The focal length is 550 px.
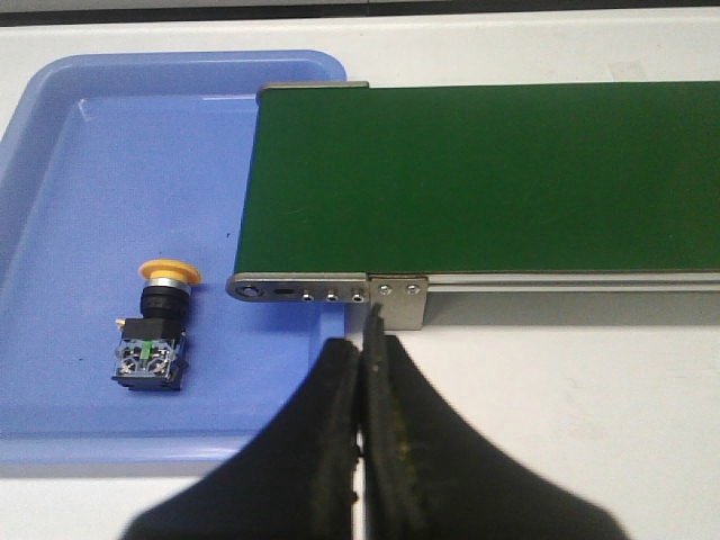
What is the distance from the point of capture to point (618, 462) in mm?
320

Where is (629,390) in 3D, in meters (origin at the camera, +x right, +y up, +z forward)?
(0.165, -0.090, 0.341)

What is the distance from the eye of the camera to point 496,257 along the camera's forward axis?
1.021ft

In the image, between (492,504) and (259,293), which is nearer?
(492,504)

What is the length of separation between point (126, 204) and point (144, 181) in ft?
0.076

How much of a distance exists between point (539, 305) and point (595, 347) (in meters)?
0.043

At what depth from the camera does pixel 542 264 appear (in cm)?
30.8

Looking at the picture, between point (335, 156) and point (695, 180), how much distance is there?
0.720ft

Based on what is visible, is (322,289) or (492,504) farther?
(322,289)

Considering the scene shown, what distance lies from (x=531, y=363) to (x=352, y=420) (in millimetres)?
290

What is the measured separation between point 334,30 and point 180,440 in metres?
0.386

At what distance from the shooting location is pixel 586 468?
31.9 centimetres

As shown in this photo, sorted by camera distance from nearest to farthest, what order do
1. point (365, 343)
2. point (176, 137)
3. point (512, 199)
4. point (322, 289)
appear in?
point (365, 343) → point (322, 289) → point (512, 199) → point (176, 137)

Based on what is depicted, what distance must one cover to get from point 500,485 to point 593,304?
0.339 m

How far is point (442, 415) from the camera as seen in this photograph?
0.265 ft

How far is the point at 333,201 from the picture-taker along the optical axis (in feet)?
1.099

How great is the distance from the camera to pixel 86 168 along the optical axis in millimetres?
437

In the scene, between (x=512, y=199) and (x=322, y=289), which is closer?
(x=322, y=289)

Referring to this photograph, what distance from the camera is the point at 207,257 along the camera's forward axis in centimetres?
39.1

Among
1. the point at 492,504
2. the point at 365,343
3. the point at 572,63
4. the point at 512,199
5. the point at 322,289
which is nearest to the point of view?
the point at 492,504

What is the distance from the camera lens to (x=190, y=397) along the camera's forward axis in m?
0.340

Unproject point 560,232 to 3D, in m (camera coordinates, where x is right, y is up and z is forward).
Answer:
(0.115, 0.007, 0.318)

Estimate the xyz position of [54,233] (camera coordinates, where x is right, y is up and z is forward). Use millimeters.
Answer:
(-223, 8, 406)
